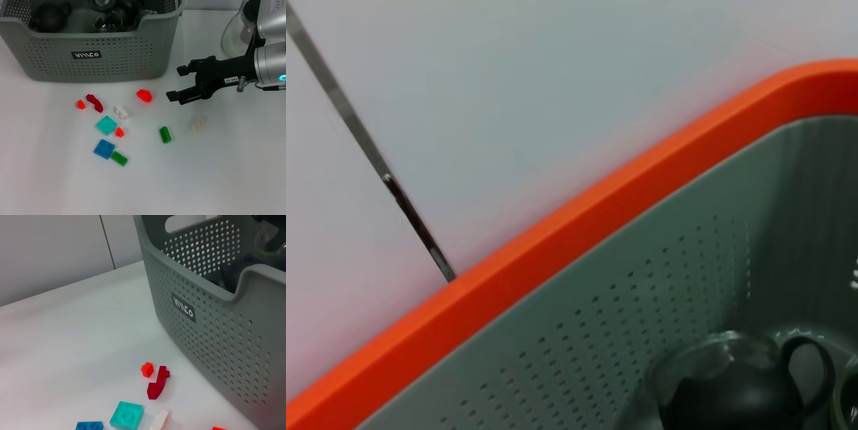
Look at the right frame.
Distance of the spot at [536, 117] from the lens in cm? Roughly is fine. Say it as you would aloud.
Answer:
Twenty centimetres.
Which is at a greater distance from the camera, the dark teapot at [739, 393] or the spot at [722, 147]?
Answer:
The dark teapot at [739, 393].
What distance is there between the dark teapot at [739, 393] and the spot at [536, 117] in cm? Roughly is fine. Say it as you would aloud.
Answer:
Eighteen centimetres.
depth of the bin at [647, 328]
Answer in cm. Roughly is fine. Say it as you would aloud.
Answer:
Twenty-nine centimetres.
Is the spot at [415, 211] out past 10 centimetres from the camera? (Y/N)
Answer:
Y.
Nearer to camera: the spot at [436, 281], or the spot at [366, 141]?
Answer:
The spot at [366, 141].
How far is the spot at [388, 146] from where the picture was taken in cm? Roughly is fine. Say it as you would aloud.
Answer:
Seventeen centimetres.
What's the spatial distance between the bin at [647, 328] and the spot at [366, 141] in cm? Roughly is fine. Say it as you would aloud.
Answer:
Seventeen centimetres.
